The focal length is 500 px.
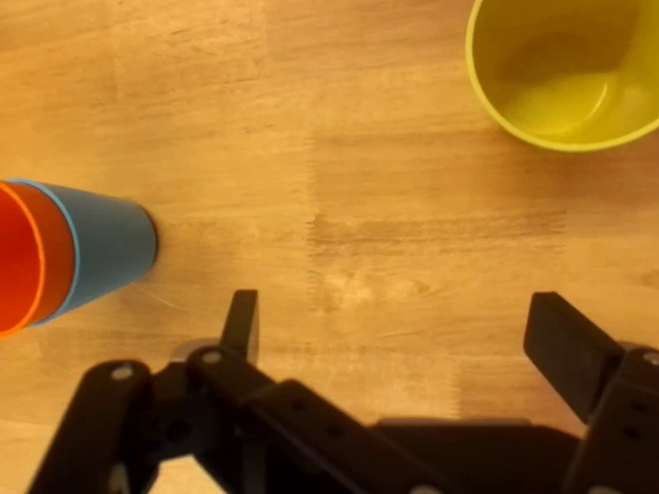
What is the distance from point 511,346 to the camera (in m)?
0.272

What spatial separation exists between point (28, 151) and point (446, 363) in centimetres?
31.4

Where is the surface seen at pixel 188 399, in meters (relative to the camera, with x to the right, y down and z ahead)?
(-0.031, 0.034, 0.109)

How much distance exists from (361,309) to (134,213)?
0.152 m

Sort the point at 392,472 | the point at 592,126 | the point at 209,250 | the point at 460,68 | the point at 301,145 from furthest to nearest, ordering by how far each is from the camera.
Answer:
the point at 209,250 > the point at 301,145 > the point at 460,68 > the point at 592,126 > the point at 392,472

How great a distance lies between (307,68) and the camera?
287 mm

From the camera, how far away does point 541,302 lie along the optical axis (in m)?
0.156

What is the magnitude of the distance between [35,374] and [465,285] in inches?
12.37

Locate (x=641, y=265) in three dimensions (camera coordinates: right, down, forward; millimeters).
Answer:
(150, 9, 253)

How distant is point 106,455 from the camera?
8.2 cm

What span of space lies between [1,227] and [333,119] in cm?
19.7

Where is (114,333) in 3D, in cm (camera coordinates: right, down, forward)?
(-14.9, 6.0, 34.0)

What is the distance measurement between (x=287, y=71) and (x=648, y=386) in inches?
9.54

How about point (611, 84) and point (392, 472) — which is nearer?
point (392, 472)

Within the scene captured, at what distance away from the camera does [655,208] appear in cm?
24.9

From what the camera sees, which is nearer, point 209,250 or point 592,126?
point 592,126

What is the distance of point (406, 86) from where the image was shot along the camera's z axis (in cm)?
27.4

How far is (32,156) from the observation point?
1.131ft

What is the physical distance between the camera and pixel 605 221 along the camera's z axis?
0.837 feet

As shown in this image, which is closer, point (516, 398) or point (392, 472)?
point (392, 472)

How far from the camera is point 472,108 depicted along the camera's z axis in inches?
10.48

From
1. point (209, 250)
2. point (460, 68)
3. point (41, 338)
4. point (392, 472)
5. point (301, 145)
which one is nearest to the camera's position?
point (392, 472)

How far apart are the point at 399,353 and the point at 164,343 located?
0.155 m
